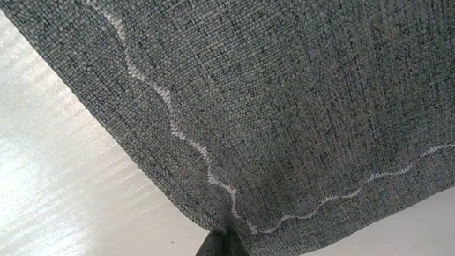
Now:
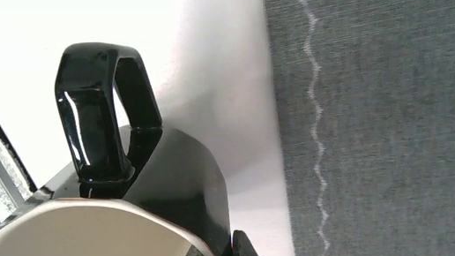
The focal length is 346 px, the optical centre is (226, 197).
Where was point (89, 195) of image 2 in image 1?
out of view
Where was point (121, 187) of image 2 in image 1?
moved
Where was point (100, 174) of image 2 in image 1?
moved
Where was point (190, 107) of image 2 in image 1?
out of view
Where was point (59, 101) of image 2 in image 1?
moved
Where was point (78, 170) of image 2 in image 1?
moved
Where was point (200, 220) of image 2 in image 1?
moved
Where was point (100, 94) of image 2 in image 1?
moved
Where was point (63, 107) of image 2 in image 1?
moved
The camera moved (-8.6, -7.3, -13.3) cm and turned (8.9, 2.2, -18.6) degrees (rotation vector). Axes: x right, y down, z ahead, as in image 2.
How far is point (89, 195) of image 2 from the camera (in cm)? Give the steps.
Match in image 1: out of view, so can't triangulate
Depth by eye ≈ 10.2 cm
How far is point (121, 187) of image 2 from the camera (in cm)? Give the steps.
Match in image 1: it moved, so can't triangulate
Depth by eye ≈ 10.6 cm
